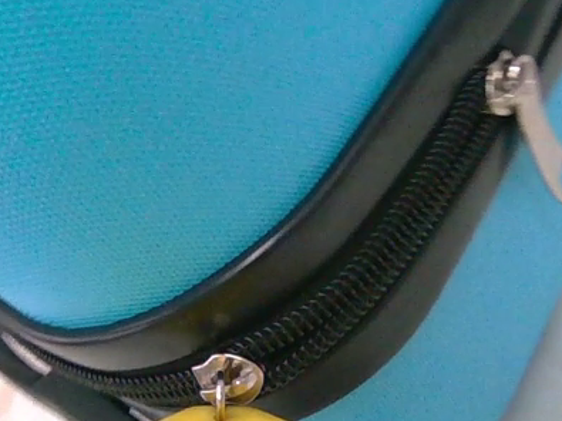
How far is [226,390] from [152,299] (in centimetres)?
1.8

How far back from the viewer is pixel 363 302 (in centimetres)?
9.2

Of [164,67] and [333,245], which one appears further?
[333,245]

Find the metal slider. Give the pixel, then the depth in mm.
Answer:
(232, 377), 87 mm

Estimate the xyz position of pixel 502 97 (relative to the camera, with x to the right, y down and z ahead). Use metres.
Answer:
(0.037, -0.019, 0.100)

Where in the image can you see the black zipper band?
(369, 282)

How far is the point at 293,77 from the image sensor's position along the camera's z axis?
0.260ft

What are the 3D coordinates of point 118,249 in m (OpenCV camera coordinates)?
(-0.023, 0.006, 0.078)

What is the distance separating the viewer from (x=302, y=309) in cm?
9.0

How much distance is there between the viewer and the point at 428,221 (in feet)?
0.32

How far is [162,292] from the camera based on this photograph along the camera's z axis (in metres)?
0.08

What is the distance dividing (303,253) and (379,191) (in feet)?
0.06

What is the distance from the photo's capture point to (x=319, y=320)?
0.09 m

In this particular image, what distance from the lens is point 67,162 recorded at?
2.70 inches

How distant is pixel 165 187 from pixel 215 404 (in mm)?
35

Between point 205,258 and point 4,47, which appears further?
point 205,258

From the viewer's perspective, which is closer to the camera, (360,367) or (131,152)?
(131,152)

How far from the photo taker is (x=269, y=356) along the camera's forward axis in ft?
0.30
